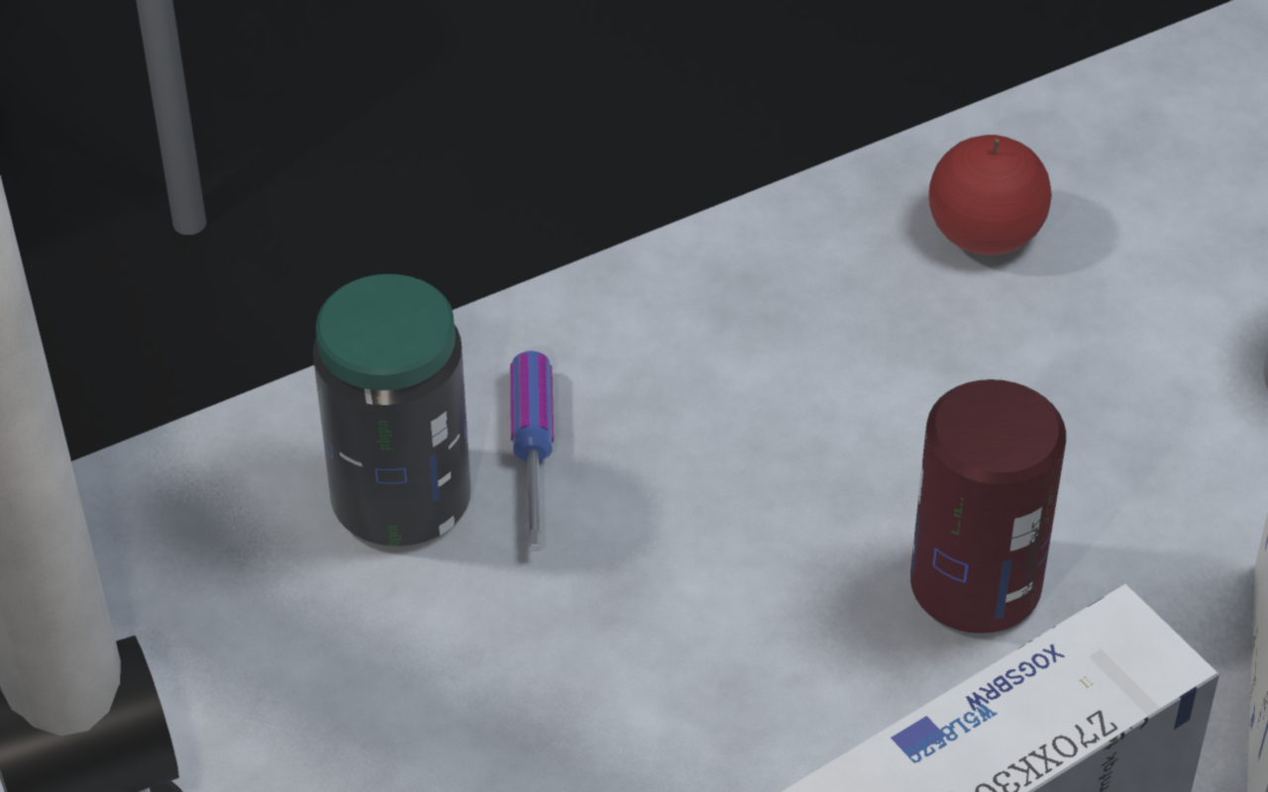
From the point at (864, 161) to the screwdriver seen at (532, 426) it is twenty-nine centimetres.
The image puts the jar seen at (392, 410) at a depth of one hundred forty-four centimetres.
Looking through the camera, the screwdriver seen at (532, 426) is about one hundred fifty-five centimetres away.
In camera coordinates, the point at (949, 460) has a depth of one hundred forty-one centimetres.
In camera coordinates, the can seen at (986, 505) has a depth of one hundred forty-one centimetres.
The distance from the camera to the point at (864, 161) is one hundred seventy-one centimetres.
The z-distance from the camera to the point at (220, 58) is two hundred sixty-eight centimetres.
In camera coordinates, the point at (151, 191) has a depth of two hundred fifty-seven centimetres.
